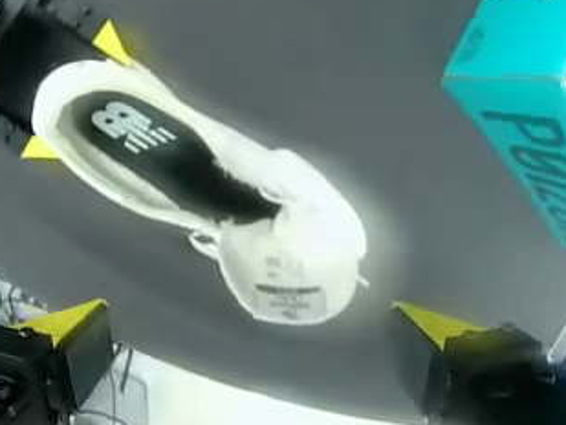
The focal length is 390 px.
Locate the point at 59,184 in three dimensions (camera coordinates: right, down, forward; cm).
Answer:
(-19.0, -2.0, 29.1)

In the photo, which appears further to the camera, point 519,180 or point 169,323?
point 519,180

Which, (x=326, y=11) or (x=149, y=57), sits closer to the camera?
(x=149, y=57)

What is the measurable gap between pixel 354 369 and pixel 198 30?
41.1 centimetres

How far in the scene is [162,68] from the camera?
0.289 m

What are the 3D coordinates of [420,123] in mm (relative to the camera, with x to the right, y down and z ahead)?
(143, -89, 375)

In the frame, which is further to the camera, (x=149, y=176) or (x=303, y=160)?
(x=303, y=160)

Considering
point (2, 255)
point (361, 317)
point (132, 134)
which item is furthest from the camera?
point (361, 317)

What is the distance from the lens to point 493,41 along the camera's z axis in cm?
30.8

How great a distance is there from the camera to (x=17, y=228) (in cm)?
28.9

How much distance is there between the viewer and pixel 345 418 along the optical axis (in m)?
1.640

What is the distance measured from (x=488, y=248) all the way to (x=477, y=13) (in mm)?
292

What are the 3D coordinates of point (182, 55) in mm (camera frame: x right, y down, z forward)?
(-82, -128, 291)

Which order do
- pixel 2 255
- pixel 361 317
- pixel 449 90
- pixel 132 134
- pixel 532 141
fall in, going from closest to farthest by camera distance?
pixel 132 134 → pixel 2 255 → pixel 532 141 → pixel 449 90 → pixel 361 317

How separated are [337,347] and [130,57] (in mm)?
369

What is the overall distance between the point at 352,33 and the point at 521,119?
185 mm

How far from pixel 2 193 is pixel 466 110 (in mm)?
473

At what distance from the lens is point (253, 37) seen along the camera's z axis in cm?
30.3

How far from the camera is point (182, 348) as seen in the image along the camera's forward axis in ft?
1.219

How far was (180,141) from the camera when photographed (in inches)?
10.72

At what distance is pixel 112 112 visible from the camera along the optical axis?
25.2cm

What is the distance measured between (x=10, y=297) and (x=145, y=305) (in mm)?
855

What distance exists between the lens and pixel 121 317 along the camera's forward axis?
13.45 inches
